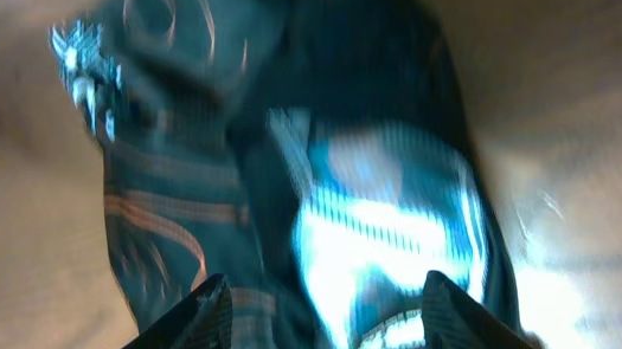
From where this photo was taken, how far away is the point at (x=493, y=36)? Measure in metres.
0.145 metres

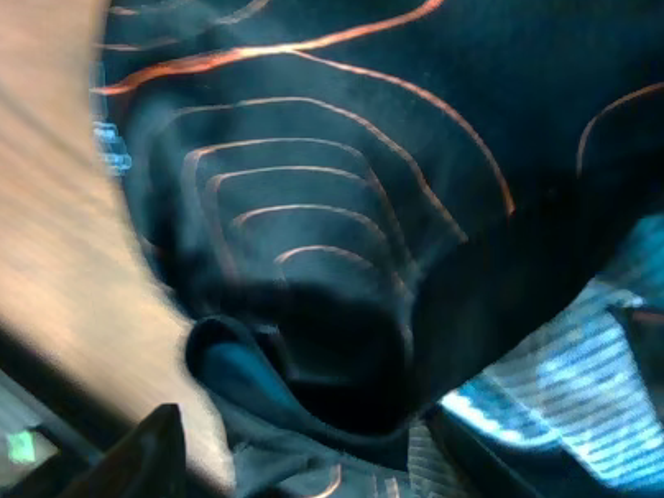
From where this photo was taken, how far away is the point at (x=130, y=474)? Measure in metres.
0.066 metres

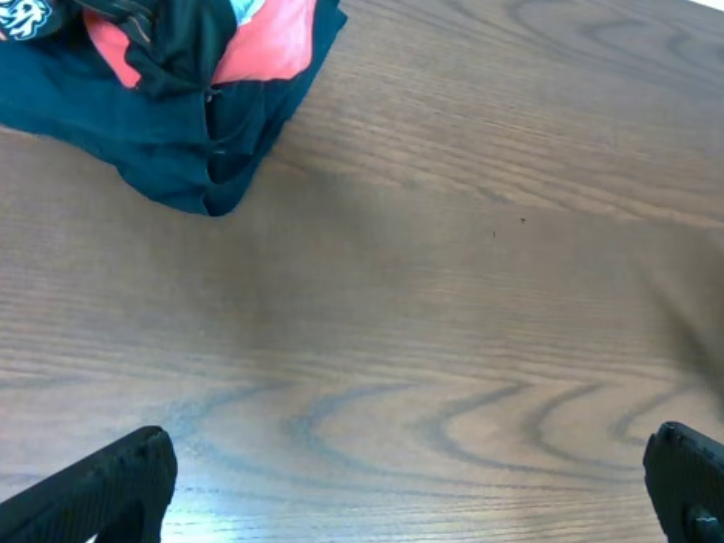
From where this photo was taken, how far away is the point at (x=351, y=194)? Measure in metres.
0.465 metres

